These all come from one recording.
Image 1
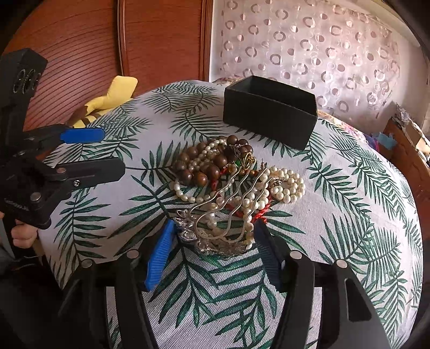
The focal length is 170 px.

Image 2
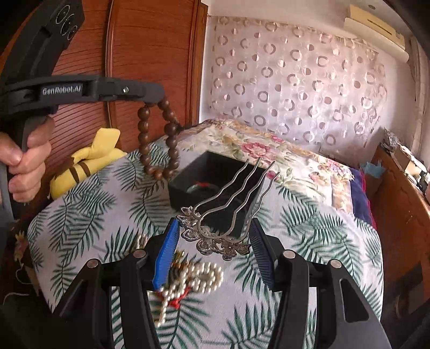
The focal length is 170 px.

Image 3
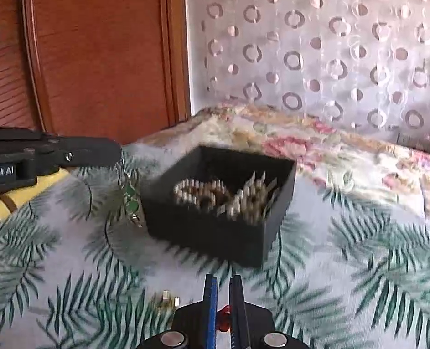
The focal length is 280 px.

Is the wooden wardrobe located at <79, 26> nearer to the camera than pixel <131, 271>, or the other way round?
Pixel <131, 271> sits closer.
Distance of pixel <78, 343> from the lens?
18.1 cm.
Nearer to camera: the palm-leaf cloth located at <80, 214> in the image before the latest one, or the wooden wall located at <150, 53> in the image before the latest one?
Pretty sure it's the palm-leaf cloth.
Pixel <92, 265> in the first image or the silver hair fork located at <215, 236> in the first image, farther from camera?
I'd go with the silver hair fork located at <215, 236> in the first image.
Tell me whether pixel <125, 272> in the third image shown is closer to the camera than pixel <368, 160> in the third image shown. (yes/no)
yes
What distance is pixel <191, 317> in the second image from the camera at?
Roughly 14.2 cm.
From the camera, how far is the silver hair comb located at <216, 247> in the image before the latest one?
10.8 cm.
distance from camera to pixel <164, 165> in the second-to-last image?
Looks like 38.4 cm.
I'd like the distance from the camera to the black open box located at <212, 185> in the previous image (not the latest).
Around 31.6 cm.
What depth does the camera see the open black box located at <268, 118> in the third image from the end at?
Somewhere near 19.8 cm.
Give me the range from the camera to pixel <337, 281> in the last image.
It's about 22.5 cm away.
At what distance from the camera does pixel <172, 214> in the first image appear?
It's about 13.7 cm away.
